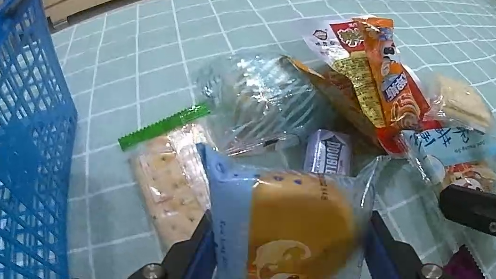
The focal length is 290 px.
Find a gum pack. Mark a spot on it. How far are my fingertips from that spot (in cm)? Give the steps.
Where the fingertips would meet: pixel (289, 214), depth ≈ 13.1 cm
Gum pack: pixel (326, 153), depth ≈ 16.7 cm
Ahead = object depth - fingertip depth = 16.7 - 13.1 = 3.6 cm
Right of the fingertips ≈ 2.1 cm
Down from the fingertips ≈ -2.6 cm
Straight-line distance = sqrt(ahead^2 + right^2 + down^2) = sqrt(3.6^2 + 2.1^2 + (-2.6)^2) = 4.9 cm
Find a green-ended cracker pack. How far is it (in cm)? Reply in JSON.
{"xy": [173, 186], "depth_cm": 16.2}
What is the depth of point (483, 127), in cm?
16.3
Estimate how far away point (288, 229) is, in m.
0.093
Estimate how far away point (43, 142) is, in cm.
13.5
